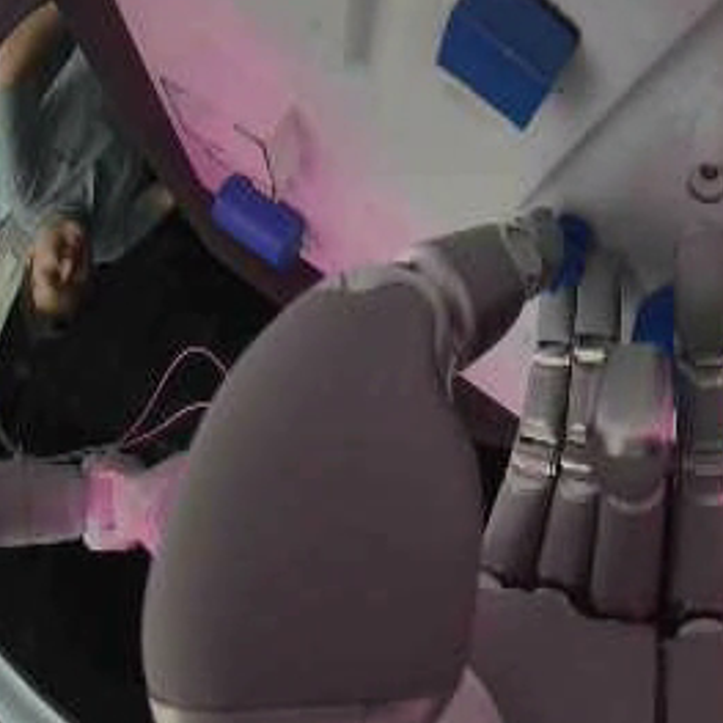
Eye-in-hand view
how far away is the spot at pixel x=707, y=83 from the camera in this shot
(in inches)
1.8 in.

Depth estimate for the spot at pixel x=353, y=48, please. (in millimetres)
101 mm.

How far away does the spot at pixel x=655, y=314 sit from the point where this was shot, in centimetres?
9.3 cm.

